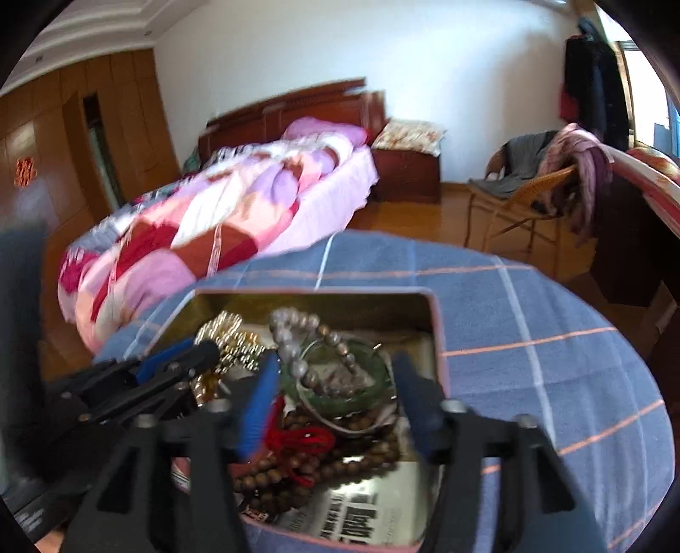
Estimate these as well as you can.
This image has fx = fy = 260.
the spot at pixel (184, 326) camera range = 199 millimeters
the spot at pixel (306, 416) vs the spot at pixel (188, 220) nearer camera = The spot at pixel (306, 416)
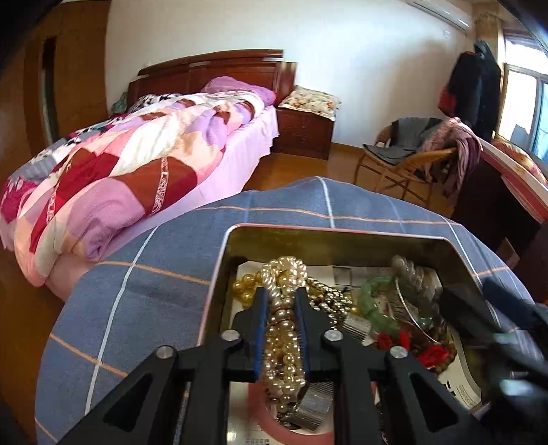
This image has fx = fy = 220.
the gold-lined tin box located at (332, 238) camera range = 158 millimeters
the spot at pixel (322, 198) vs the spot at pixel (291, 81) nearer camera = The spot at pixel (322, 198)
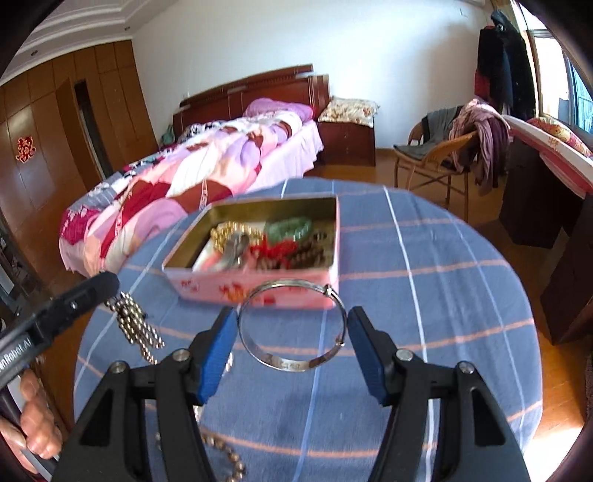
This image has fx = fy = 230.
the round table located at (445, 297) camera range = 188 millimeters
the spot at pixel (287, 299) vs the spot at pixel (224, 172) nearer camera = The spot at pixel (287, 299)
